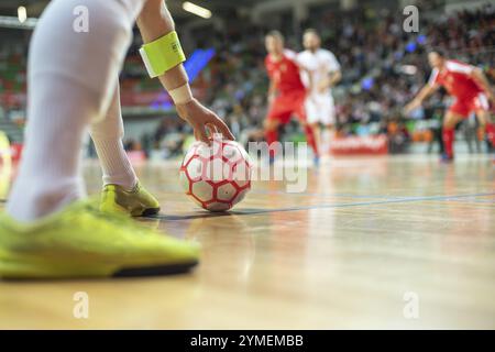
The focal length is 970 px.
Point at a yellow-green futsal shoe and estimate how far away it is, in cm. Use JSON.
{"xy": [129, 200], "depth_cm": 291.1}
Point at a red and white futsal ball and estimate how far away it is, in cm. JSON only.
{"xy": [216, 174], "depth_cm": 311.2}
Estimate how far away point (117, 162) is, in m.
2.90
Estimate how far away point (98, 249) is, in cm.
200.0
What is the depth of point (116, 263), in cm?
199.7
